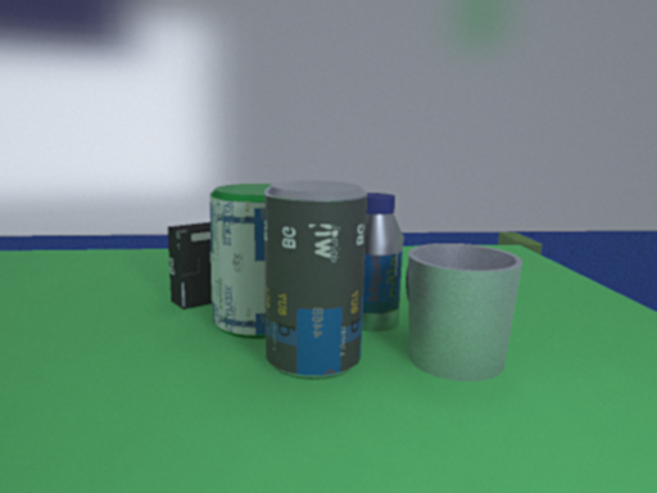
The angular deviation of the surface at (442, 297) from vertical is 3 degrees.
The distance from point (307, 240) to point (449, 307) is 0.100m.
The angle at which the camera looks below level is 14 degrees.
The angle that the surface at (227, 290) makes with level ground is 90 degrees.
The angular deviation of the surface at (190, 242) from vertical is 0 degrees.
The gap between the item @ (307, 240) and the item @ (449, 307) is 0.030m.
